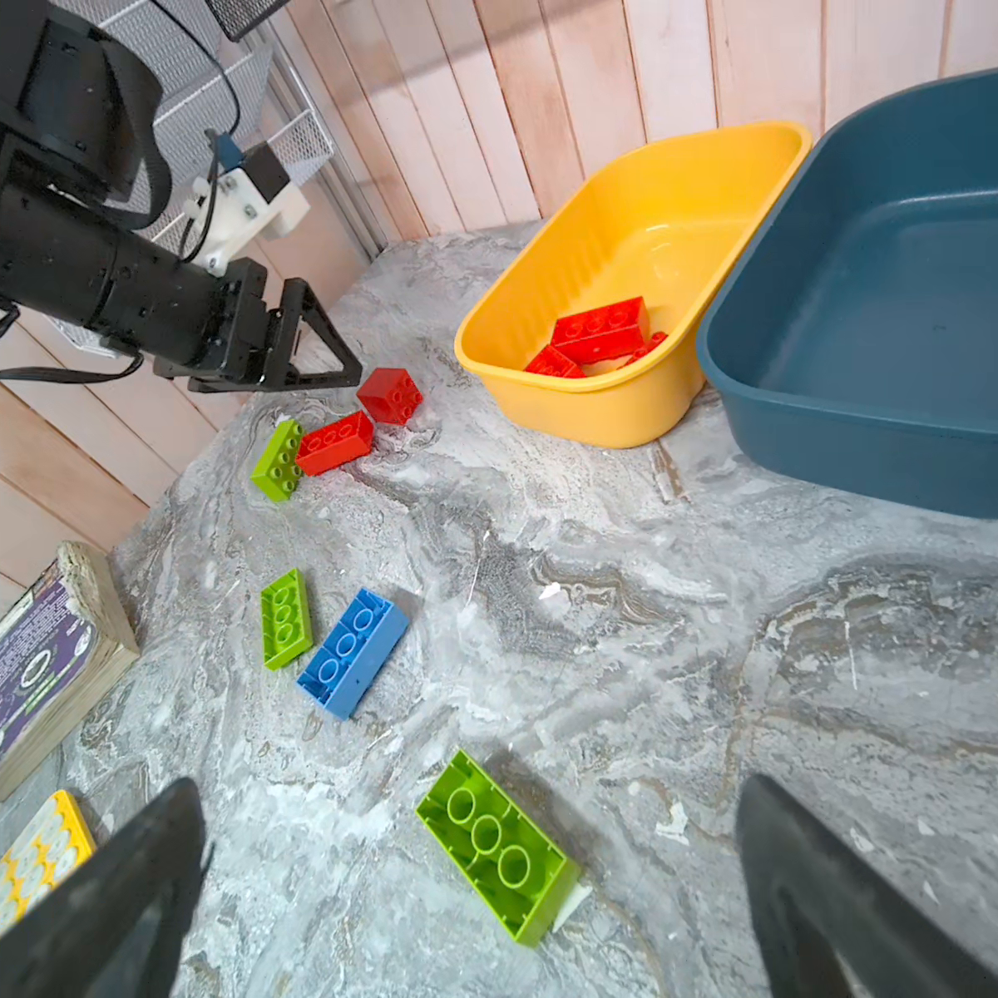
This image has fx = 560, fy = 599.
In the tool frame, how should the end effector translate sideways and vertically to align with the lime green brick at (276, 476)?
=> To line the gripper up with the lime green brick at (276, 476) in its own frame, it should move 17.7 cm to the left and 11.9 cm down.
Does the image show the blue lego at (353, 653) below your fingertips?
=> No.
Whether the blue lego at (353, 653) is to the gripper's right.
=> no
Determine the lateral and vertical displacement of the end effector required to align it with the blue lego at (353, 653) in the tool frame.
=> To line the gripper up with the blue lego at (353, 653) in its own frame, it should move 7.2 cm to the left and 13.6 cm down.
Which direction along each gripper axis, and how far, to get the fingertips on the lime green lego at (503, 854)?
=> It's 1.1 cm to the right, 13.2 cm down and 7.6 cm forward.
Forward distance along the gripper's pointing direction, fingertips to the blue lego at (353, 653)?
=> 18.9 cm along the approach axis.
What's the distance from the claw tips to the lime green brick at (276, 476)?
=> My estimate: 43.5 cm.
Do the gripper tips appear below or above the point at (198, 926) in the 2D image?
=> The gripper tips appear above the point at (198, 926) in the 2D image.
